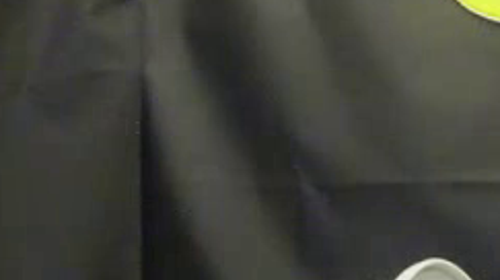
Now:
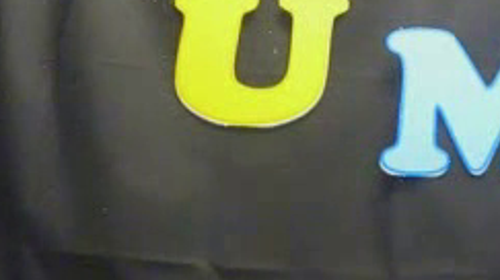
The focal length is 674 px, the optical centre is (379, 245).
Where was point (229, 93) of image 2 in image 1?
out of view
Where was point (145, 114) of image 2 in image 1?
[421, 20]
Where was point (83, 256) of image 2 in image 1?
[387, 184]
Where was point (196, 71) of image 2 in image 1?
out of view
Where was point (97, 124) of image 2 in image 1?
[376, 36]
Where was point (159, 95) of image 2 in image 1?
out of view
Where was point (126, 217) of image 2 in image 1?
[432, 135]
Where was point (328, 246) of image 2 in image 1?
out of view
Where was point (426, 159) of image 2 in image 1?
out of view
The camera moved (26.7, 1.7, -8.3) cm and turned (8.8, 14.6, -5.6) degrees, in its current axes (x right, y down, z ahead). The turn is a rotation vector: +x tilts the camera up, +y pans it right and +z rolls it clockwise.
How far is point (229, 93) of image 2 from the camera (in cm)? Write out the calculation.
In image 1: out of view, so can't triangulate
Estimated depth: about 117.8 cm
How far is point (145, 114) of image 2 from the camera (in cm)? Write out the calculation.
In image 1: (421, 20)
Lens distortion: too large to triangulate
Estimated depth: about 114.4 cm
